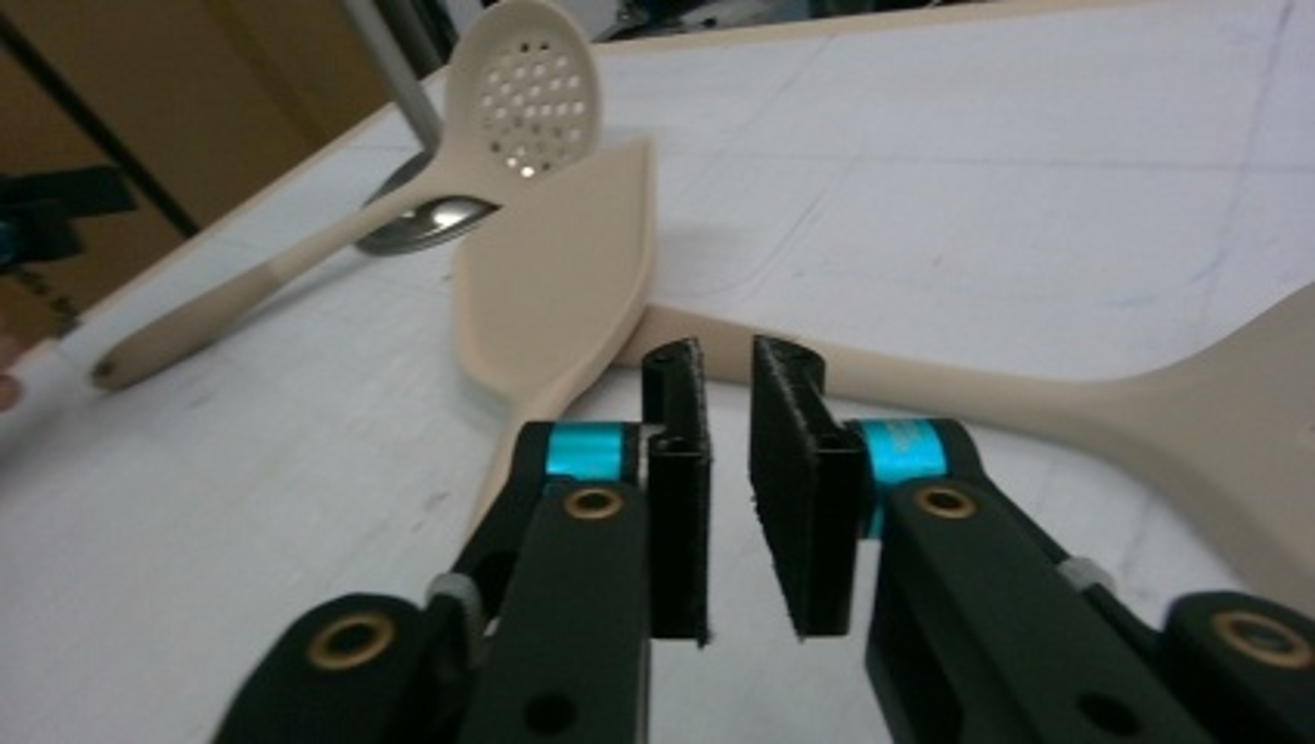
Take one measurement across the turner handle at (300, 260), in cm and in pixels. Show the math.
Physical span ~ 20.5 cm
Opposite edges: (95, 384), (419, 189)
Span in pixels = sqrt((419 - 95)**2 + (384 - 189)**2) = 378 px
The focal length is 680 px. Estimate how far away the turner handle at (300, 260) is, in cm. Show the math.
Distance = focal length * physical span / span in pixels = 680 * 20.5 / 378 = 36.9 cm
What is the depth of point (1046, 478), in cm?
16.0
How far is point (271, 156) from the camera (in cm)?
174.4
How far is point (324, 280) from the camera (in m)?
0.384
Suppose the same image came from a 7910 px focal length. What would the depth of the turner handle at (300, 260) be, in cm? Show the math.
Distance = focal length * physical span / span in pixels = 7910 * 20.5 / 378 = 429.0 cm
